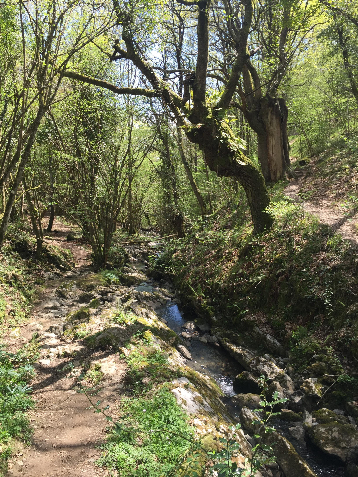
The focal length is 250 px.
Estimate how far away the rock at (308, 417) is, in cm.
377.1
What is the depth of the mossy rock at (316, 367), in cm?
433.6
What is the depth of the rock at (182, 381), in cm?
376.4
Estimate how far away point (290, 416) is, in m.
3.955
